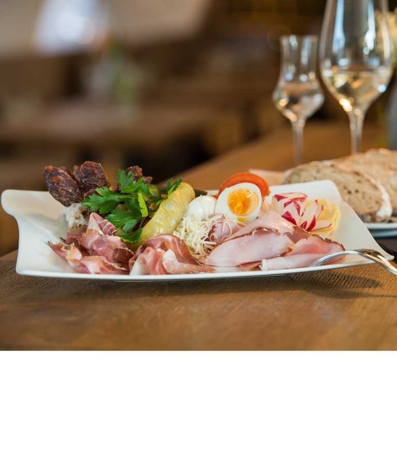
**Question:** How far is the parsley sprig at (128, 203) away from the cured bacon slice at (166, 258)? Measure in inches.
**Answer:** My estimate is 3.7 in.

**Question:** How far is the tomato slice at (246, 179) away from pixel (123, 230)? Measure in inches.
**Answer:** My estimate is 6.6 in.

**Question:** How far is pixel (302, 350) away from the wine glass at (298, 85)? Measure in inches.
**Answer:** My estimate is 27.4 in.

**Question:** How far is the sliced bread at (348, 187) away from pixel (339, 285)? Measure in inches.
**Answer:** My estimate is 10.5 in.

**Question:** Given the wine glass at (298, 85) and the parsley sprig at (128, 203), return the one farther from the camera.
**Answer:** Looks like the wine glass.

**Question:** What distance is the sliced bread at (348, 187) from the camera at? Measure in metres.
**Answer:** About 1.293 m from the camera.

